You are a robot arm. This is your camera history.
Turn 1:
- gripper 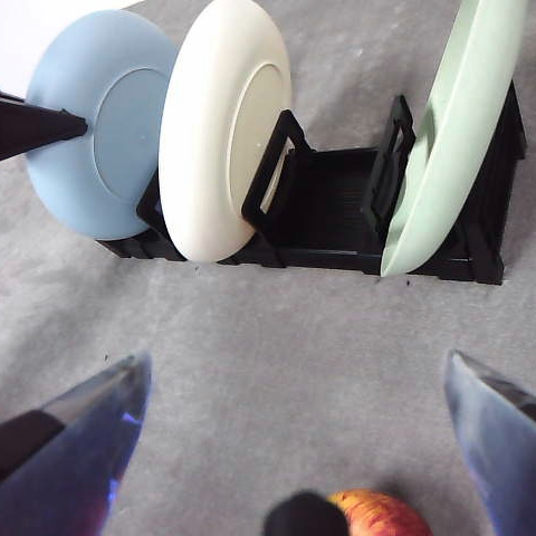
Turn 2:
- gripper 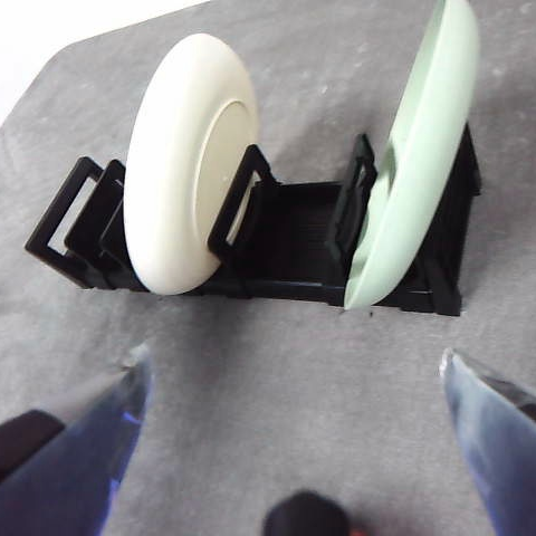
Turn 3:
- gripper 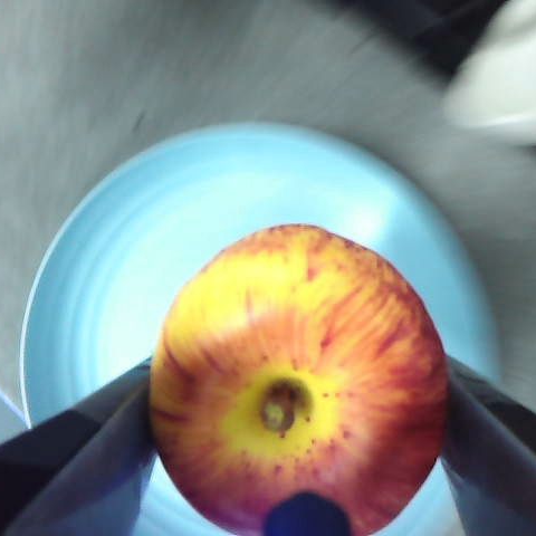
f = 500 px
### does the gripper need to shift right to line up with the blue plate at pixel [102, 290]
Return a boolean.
false

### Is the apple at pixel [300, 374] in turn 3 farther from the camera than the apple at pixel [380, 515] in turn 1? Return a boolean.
false

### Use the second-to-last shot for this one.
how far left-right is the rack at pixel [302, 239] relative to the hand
right by 0.003 m

